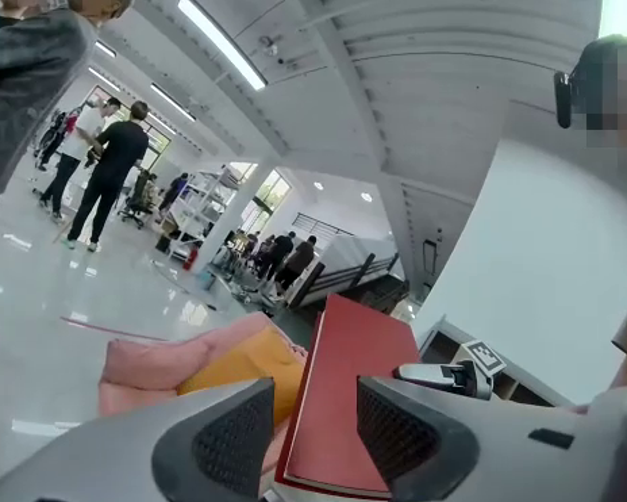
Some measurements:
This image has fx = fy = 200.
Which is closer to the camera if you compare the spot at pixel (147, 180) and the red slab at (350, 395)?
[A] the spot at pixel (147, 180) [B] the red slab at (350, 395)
B
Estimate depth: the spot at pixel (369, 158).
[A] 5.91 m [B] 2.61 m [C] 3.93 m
B
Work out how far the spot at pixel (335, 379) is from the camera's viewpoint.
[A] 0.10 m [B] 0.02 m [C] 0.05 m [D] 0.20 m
D
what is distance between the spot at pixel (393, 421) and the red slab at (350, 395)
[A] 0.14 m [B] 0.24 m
A
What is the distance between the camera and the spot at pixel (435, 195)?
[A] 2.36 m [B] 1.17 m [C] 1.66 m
A
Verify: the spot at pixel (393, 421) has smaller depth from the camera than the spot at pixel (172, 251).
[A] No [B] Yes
B
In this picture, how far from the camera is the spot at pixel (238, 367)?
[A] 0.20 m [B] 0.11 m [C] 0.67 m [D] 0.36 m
C
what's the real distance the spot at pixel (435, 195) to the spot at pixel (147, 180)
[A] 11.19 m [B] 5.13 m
B
